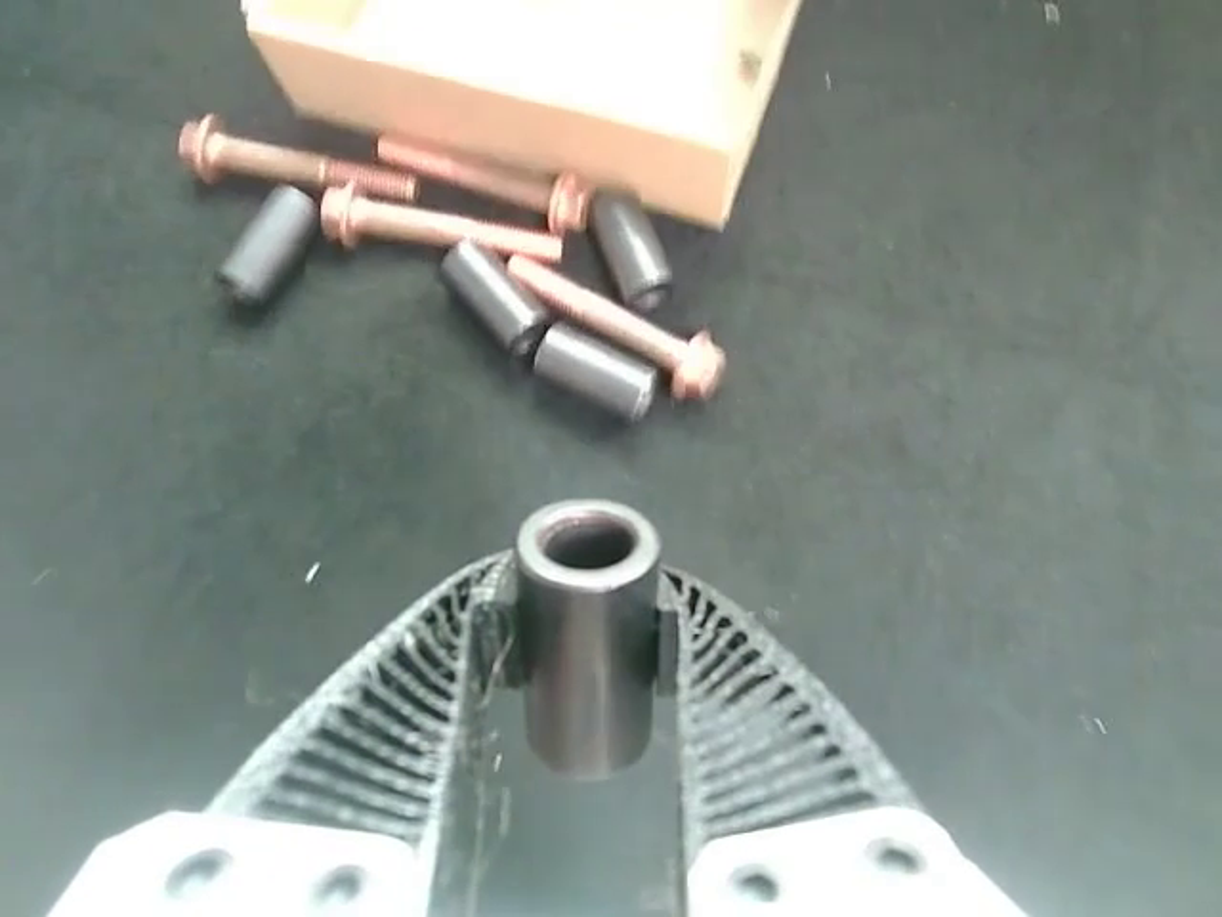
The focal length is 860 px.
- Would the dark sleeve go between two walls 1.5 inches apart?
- yes
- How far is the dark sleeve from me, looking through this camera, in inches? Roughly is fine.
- 4 inches
